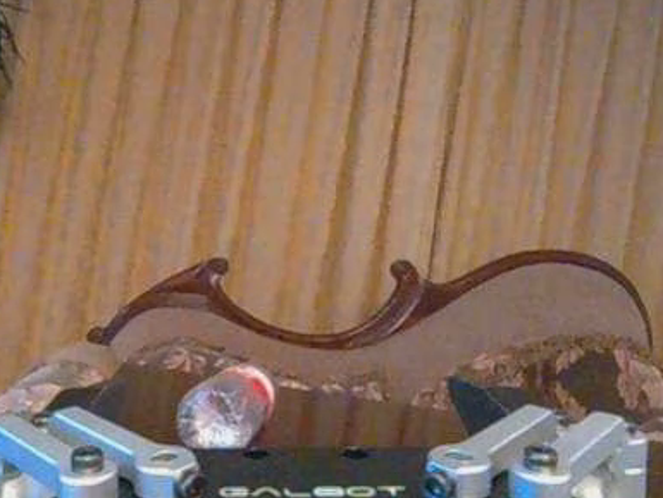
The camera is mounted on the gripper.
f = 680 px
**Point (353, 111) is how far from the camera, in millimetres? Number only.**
2572

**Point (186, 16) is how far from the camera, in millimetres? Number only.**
2464

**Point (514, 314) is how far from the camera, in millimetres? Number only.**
2081

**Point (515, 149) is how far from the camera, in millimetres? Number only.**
2704

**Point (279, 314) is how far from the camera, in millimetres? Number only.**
2546

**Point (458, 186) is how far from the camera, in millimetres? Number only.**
2668

